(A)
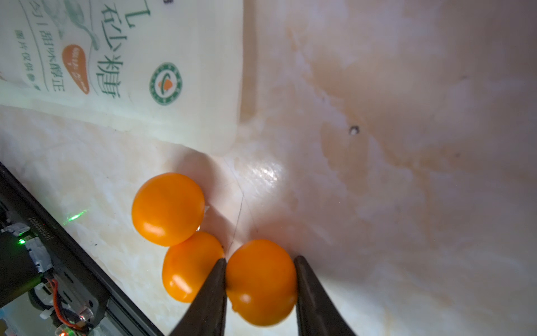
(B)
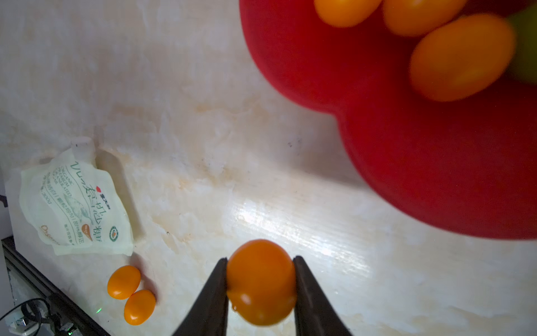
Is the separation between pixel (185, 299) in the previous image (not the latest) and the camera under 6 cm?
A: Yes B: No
B
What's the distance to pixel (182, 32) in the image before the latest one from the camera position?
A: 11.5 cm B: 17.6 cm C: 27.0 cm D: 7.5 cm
D
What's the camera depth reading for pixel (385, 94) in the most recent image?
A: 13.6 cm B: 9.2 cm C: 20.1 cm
B
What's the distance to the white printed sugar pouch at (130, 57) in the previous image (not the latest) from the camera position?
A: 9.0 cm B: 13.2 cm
A
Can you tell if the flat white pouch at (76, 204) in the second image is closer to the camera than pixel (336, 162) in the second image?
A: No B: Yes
A
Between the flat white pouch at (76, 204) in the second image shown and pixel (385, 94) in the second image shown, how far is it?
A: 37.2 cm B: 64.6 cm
A
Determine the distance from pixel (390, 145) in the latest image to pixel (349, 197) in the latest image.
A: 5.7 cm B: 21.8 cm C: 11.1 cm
A
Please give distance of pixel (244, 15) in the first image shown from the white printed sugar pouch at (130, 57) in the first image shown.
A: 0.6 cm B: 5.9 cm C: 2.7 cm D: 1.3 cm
B
